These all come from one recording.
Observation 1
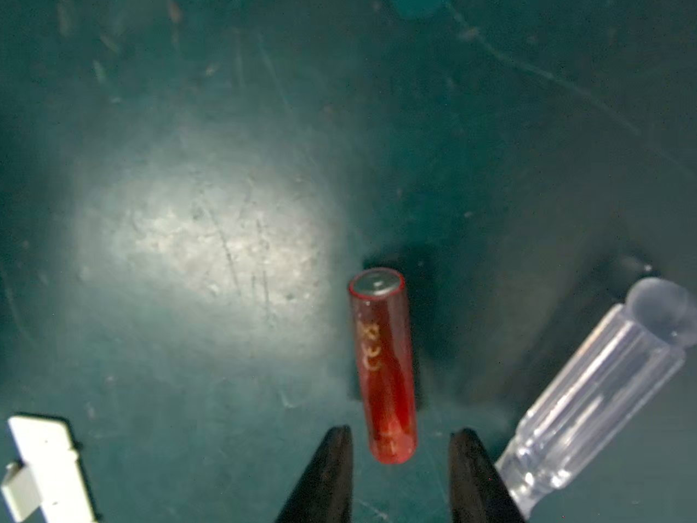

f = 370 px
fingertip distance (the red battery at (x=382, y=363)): 0.9 inches
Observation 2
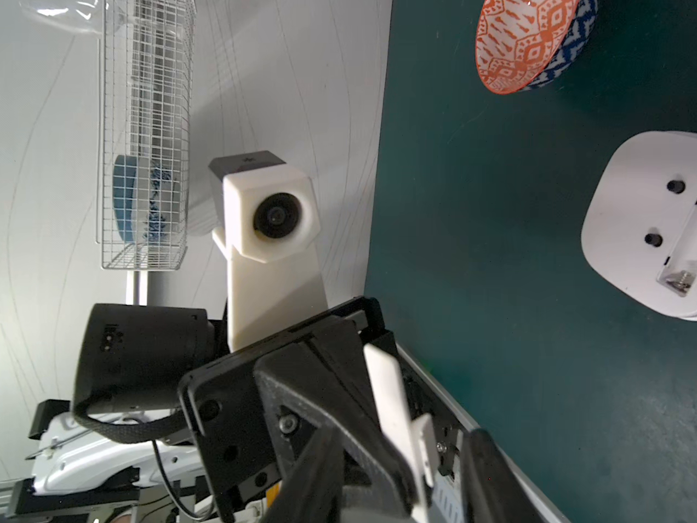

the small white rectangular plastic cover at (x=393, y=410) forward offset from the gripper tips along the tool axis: 0.5 inches
